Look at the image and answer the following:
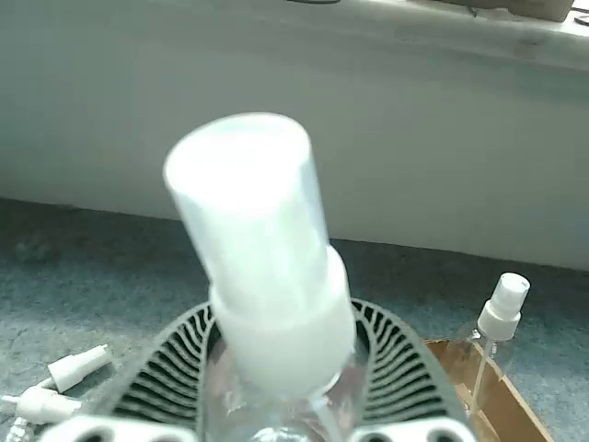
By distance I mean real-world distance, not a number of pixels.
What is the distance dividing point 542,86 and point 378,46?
0.169 m

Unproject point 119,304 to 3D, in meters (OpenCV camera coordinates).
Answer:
(-0.176, 0.078, 0.394)

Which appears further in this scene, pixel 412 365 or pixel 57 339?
pixel 57 339

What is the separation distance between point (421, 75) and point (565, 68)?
0.452ft

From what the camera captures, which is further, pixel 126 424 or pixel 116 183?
pixel 116 183

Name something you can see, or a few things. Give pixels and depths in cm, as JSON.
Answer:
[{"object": "capped spray bottle", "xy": [268, 277], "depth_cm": 8.1}]

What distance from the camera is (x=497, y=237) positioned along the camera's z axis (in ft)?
1.677

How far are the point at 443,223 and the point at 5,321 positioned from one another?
0.459m

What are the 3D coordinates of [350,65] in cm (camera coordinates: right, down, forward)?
(4.3, -15.0, 40.0)

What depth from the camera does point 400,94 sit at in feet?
1.363

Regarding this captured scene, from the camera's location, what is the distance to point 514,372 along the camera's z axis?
1.265ft

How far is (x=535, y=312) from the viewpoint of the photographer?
455mm

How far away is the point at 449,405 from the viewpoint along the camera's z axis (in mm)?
80

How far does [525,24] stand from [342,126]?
18.7cm

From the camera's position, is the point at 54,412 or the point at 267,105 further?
the point at 267,105

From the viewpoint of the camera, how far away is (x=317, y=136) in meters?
0.443

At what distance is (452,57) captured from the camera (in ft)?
1.296

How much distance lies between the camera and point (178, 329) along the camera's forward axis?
10.1 cm
